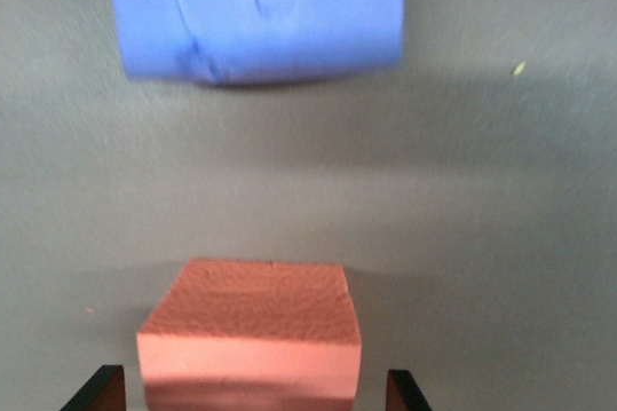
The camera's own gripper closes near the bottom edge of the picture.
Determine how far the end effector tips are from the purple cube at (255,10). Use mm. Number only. 129
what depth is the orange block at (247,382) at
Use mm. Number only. 117
